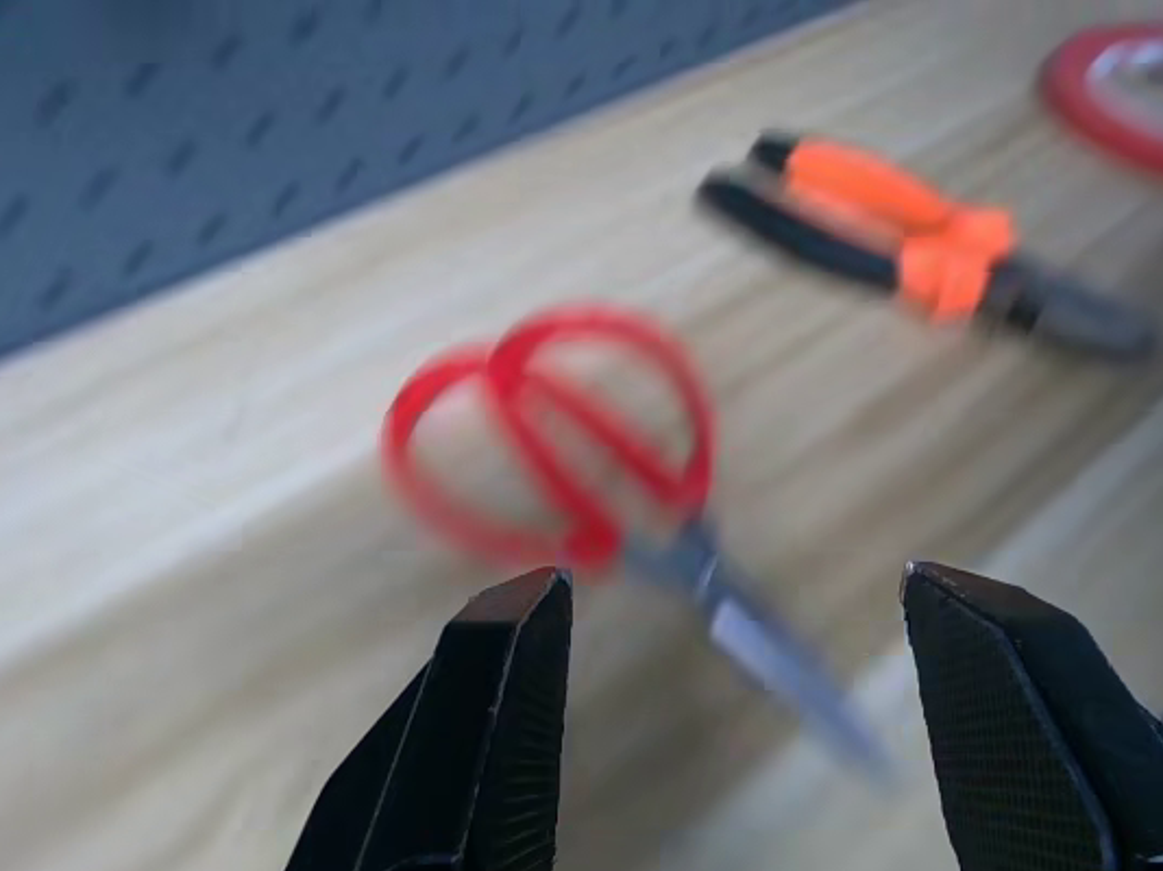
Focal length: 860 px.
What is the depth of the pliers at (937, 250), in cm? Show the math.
Physical size ≈ 16.2 cm
Edge pixels: (740, 166), (1154, 343)
Size in pixels = √((1154 - 740)² + (343 - 166)²) = 450 px
Distance from the camera = focal length × physical size / size in pixels = 860 × 16.2 / 450 = 31.0 cm
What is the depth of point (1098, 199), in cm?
32.0
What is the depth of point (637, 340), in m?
0.27
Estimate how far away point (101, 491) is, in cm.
23.0
